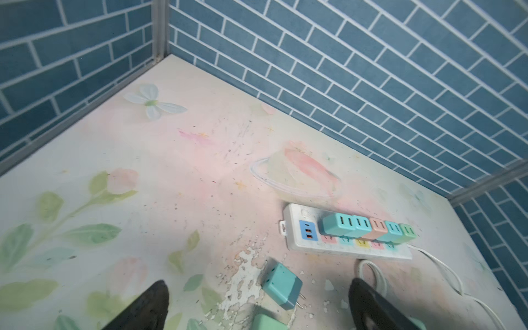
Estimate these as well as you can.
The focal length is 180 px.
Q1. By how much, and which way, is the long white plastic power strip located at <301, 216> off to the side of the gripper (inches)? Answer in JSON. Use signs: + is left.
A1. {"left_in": -3.5}

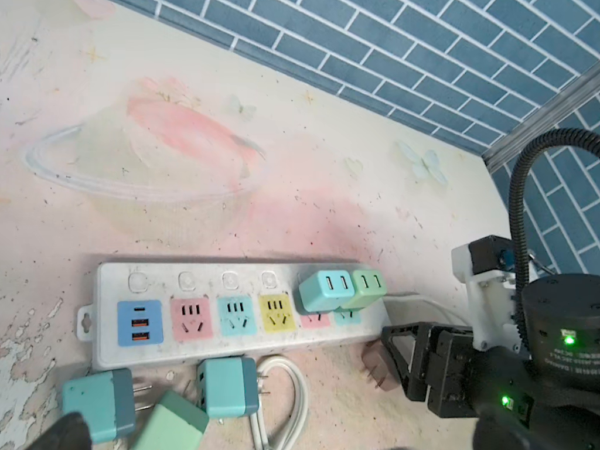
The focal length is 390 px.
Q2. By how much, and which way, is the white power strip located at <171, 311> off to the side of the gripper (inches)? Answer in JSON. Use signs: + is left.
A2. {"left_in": 3.4}

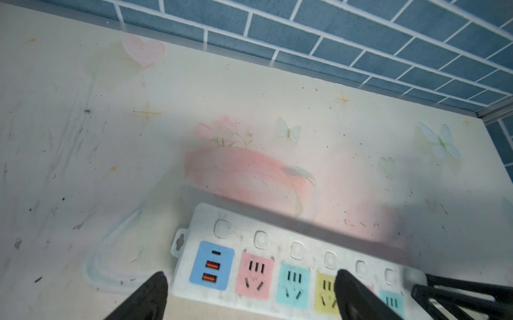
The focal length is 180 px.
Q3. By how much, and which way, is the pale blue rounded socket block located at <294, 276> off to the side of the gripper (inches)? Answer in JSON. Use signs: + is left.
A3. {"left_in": -2.0}

